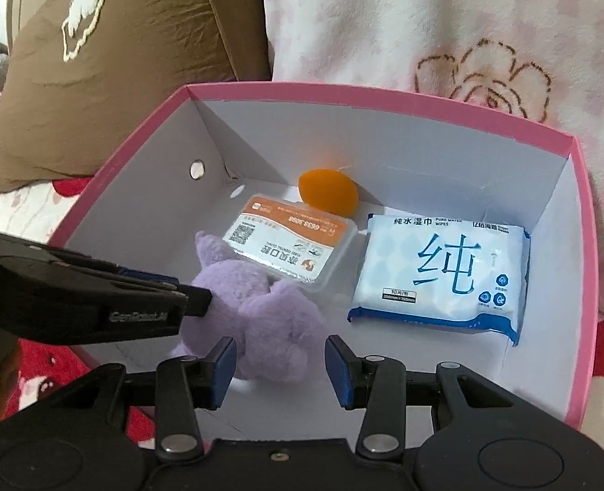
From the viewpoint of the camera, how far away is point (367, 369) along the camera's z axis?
0.318 ft

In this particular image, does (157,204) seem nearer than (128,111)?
Yes

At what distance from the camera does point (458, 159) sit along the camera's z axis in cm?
19.6

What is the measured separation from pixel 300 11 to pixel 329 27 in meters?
0.030

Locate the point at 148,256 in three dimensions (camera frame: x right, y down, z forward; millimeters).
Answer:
(-124, 8, 258)

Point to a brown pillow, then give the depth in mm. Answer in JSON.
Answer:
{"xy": [130, 55], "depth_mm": 270}

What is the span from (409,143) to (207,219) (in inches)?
7.35

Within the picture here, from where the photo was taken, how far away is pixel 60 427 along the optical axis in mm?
49

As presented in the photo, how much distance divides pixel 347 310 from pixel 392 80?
0.157 meters

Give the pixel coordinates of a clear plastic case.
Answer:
(290, 243)

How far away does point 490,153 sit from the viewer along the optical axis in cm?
18.0

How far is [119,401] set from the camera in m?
0.067

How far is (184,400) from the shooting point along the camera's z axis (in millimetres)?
69

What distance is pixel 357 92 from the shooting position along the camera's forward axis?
0.193m

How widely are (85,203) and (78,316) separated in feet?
0.456

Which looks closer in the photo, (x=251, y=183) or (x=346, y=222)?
(x=346, y=222)

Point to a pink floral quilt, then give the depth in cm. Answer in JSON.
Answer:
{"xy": [465, 32], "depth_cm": 16.4}

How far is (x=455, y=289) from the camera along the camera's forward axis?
196 millimetres

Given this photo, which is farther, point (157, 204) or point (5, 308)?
point (157, 204)

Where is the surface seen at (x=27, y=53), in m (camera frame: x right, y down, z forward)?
(-0.467, -0.352, 0.379)
